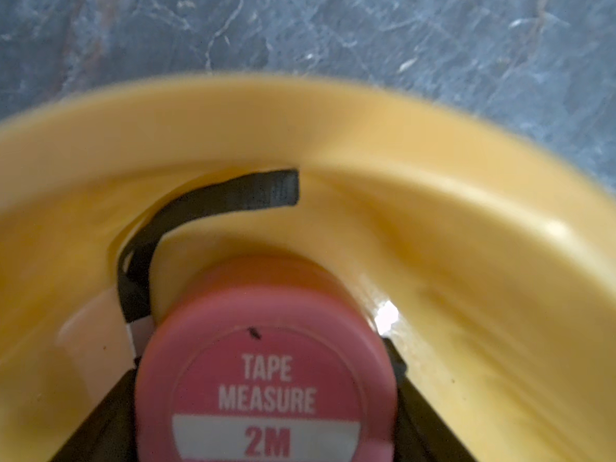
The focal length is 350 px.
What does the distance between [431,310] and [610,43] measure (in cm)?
7.6

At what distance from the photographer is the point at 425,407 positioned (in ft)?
0.246

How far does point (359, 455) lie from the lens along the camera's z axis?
0.074m

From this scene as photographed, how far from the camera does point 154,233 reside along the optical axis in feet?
0.269

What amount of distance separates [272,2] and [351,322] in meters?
0.070

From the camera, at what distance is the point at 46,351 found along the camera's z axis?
0.284ft

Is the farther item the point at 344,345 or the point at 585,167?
the point at 585,167

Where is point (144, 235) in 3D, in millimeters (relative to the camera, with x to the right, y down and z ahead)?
(-40, 1, 82)

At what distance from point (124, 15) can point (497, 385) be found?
130 mm

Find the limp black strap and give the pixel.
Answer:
[226, 200]

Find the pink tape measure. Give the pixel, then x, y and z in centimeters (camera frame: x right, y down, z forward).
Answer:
(266, 411), at (-0.9, 3.2, 7.0)

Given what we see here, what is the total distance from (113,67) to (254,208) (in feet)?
0.157

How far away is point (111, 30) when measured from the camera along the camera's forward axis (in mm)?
75

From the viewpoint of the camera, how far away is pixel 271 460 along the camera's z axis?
7.1 centimetres

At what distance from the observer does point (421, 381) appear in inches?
4.10

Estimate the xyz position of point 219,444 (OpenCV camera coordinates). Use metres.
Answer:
(-0.018, 0.038, 0.069)

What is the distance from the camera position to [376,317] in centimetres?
9.8

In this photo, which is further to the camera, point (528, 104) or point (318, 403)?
point (528, 104)
